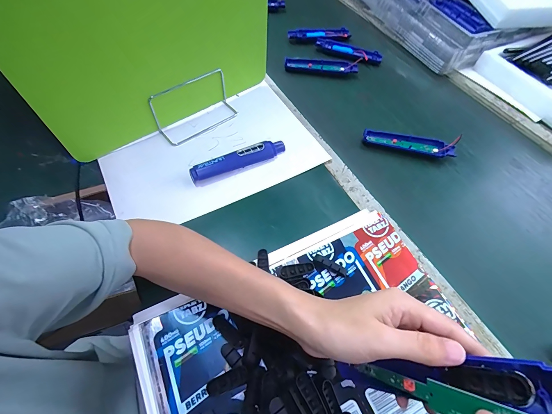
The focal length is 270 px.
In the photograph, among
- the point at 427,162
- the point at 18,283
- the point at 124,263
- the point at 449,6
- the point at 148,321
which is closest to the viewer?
the point at 18,283

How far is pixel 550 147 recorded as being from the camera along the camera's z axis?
1.859ft

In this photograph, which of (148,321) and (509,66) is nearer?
(148,321)

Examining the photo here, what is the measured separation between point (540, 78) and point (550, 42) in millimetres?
115

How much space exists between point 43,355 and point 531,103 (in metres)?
0.945

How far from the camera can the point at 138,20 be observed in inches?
10.41

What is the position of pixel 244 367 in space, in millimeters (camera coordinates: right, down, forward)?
(-35, 177, 302)

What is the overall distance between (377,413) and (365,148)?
42.8 cm

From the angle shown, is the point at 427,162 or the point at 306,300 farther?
the point at 427,162

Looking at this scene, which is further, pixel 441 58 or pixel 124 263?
pixel 441 58

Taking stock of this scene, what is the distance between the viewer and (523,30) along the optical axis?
27.07 inches

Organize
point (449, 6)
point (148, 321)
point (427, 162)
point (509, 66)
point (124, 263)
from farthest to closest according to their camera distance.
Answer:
point (449, 6) → point (509, 66) → point (427, 162) → point (148, 321) → point (124, 263)

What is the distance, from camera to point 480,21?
0.675m

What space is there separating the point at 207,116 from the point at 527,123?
683mm

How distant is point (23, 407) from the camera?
0.245m

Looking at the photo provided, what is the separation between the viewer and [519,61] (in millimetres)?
634

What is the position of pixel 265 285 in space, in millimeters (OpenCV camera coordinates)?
(-10, 74, 260)

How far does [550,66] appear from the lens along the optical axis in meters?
0.622

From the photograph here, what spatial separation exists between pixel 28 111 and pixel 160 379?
1.748m

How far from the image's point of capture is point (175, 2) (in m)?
0.275

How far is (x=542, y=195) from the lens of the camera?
1.655 feet

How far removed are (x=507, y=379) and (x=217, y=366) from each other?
10.59 inches

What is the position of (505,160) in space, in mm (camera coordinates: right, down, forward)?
(459, -93, 550)
